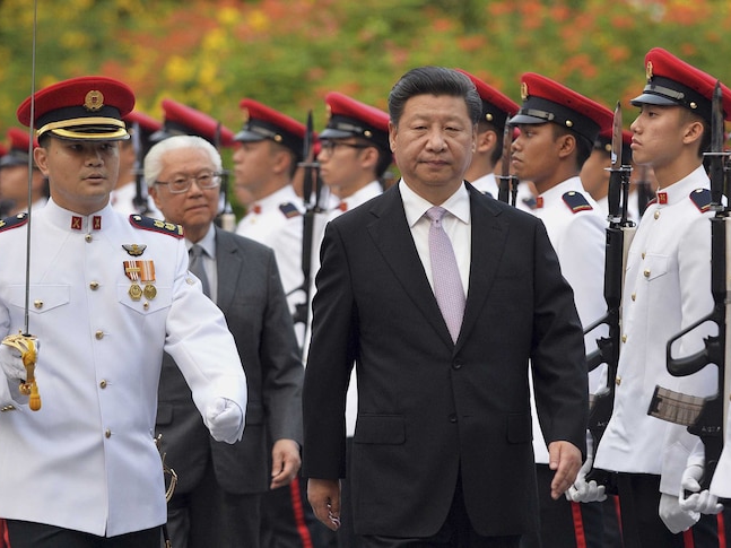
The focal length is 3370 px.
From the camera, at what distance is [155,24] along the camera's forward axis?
131ft

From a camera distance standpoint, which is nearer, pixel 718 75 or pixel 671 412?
pixel 671 412

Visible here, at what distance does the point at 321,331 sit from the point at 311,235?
7.93m

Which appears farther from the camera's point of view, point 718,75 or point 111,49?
point 111,49

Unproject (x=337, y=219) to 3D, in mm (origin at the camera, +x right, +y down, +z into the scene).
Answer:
(-89, -170, 10595)

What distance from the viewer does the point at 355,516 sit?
1038 cm

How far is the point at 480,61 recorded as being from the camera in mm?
29116

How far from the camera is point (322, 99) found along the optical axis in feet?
96.5

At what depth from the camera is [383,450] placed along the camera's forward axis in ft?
33.6

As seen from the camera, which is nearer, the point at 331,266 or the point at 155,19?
the point at 331,266

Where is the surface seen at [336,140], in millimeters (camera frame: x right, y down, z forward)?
(-168, -764, 19331)

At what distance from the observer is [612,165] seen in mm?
13811

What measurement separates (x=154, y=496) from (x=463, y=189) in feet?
4.93

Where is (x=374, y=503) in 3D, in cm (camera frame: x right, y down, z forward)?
(3, 70, 1024)

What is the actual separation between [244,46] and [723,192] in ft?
63.4

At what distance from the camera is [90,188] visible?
11244mm

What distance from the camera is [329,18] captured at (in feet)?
105

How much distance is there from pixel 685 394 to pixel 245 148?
29.3 ft

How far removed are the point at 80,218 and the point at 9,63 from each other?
107ft

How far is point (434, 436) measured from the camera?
33.3 ft

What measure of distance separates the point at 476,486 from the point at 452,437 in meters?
0.16

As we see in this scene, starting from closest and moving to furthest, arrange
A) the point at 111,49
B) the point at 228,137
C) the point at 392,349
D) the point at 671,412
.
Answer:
1. the point at 392,349
2. the point at 671,412
3. the point at 228,137
4. the point at 111,49

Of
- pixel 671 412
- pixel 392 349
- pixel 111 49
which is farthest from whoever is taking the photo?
pixel 111 49
